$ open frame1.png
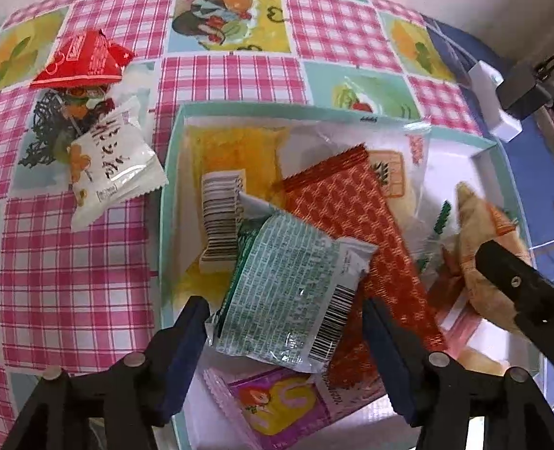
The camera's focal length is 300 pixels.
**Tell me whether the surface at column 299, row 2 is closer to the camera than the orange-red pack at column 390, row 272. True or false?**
False.

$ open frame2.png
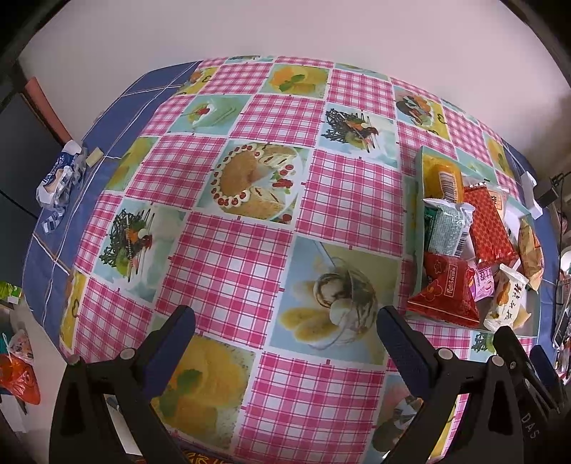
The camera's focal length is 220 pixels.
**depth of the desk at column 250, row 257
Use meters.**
0.233 m.

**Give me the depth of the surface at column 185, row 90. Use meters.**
0.360 m.

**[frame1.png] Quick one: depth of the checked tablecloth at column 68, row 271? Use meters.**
0.155 m.

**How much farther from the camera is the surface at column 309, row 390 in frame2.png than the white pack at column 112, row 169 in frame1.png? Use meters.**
0.029 m.

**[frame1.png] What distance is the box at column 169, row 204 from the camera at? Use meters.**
0.157 m.

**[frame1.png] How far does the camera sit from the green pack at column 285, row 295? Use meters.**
0.124 m.

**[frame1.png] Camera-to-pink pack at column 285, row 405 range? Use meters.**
0.138 m.

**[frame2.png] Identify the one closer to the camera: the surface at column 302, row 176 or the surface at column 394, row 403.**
The surface at column 394, row 403.

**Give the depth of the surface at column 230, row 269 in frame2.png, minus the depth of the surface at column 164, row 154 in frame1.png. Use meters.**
0.037 m.

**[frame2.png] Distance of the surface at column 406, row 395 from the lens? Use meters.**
0.171 m.

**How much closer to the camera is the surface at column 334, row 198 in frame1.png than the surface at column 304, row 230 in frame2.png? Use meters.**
0.089 m.

